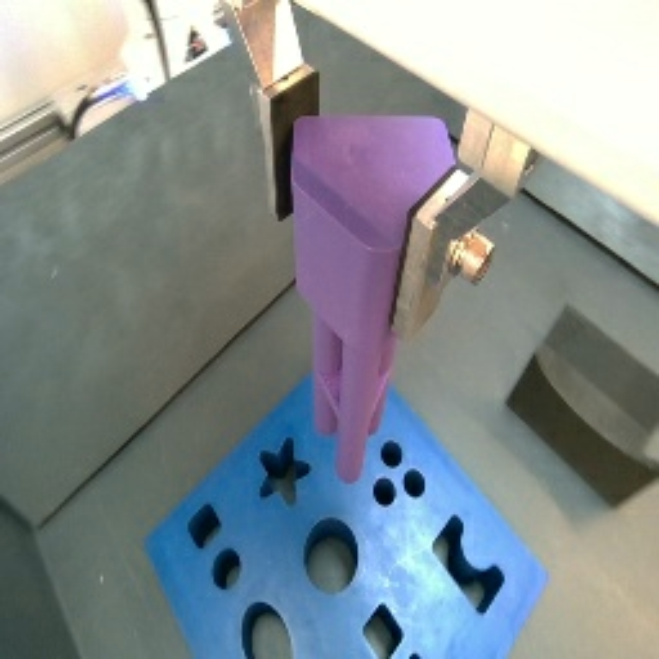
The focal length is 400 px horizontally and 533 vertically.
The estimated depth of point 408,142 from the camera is 143 mm.
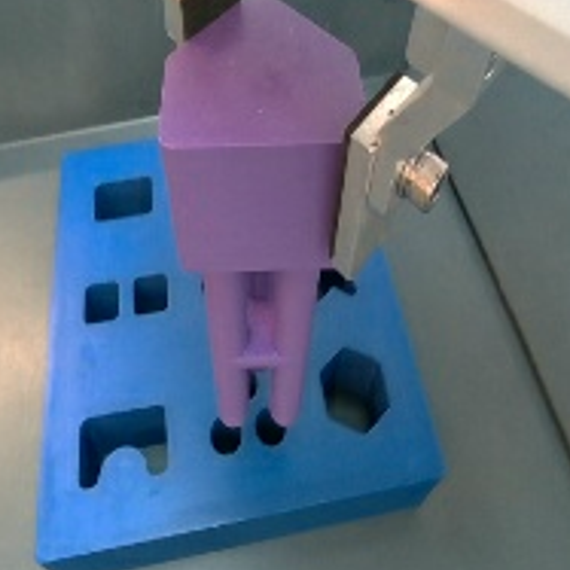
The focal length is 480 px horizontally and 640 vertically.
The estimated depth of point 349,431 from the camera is 283 mm.
